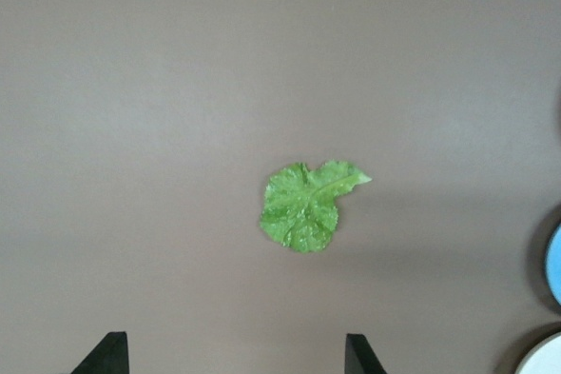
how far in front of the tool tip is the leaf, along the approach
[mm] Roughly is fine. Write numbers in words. three hundred eighty-six millimetres
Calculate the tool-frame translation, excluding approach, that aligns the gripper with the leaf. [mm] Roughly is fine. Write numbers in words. right sixty-nine millimetres; up twenty-eight millimetres
